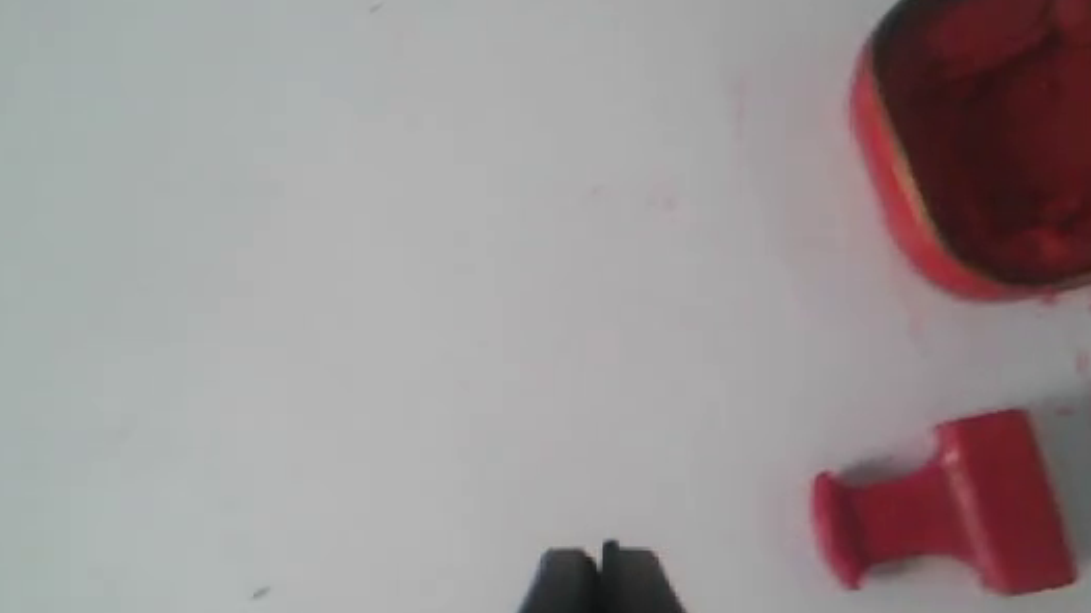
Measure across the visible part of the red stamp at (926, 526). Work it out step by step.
Actual size ~ 5.3 cm
Opposite edges: (823, 556), (1053, 490)
Size in the image = sqrt((1053 - 823)**2 + (556 - 490)**2) = 239 px
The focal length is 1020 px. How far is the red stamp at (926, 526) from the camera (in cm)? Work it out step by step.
Distance = focal length * actual size / size in the image = 1020 * 5.3 / 239 = 22.6 cm
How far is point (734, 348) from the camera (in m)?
0.26
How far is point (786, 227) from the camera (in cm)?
26.6
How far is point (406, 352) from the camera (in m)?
0.26
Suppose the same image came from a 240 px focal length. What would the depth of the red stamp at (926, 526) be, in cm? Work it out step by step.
Distance = focal length * actual size / size in the image = 240 * 5.3 / 239 = 5.3 cm
